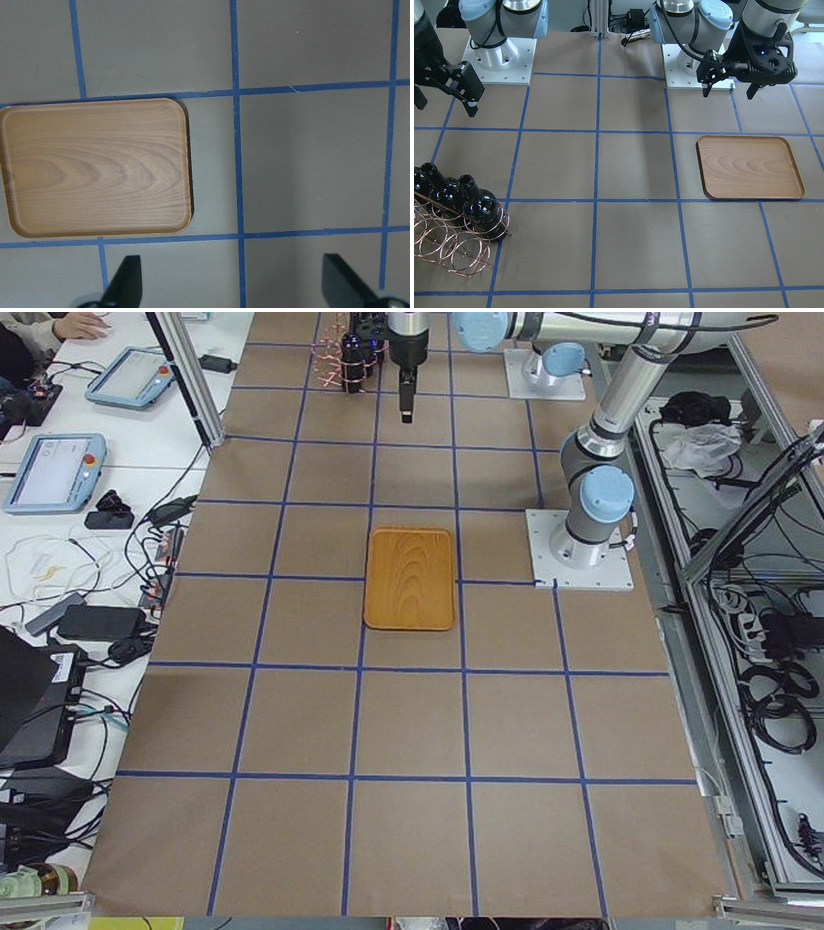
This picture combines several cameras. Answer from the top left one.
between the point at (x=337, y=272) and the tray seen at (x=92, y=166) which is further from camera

The tray seen at (x=92, y=166)

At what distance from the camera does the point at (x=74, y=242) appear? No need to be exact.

52 cm

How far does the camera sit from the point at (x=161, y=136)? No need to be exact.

48 cm

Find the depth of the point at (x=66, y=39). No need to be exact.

46 cm

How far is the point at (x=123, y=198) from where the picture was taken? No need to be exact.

50 cm

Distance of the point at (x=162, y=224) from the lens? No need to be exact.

51 cm

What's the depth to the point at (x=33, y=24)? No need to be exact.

46 cm

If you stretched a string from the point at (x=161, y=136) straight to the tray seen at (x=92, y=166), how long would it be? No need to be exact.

12 cm

